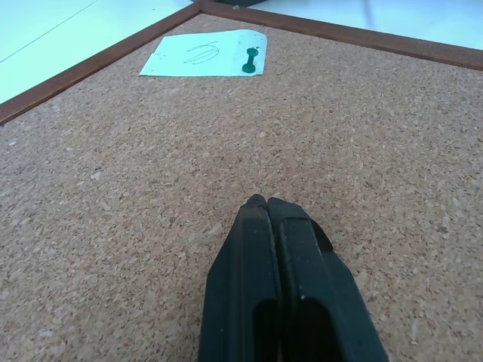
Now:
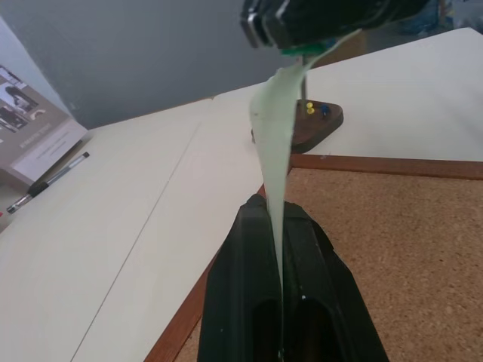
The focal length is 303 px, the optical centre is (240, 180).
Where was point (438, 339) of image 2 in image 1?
[236, 154]
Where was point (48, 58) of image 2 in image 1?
out of view
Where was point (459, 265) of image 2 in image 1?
[298, 104]
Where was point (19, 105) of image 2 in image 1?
out of view
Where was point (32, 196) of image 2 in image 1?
out of view
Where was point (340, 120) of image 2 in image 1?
out of view
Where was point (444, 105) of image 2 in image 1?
out of view
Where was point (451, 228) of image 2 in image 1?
[313, 78]
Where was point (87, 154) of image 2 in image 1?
out of view
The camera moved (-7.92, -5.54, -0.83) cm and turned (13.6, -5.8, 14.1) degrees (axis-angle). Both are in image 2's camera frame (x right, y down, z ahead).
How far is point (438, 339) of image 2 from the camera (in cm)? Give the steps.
Match in image 1: (236, 154)
Lens distortion: small
Corrected for the turn = (236, 154) rotated by (-13.6, 5.8, -14.1) degrees = (269, 224)
Shift in x = 269 - 438 = -169 px
Pixels from centre = 269 - 240 = 29 px
Depth = (focal length * move right - pixels from centre * move ahead) / shift = (303 * (-7.92) - 29 * (-0.83)) / (-169) = (-2399.76 - (-24.07)) / (-169) = -2375.69 / (-169) = 14.1 cm
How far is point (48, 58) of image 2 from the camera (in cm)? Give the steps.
Match in image 1: out of view, so can't triangulate
Depth: about 77.9 cm
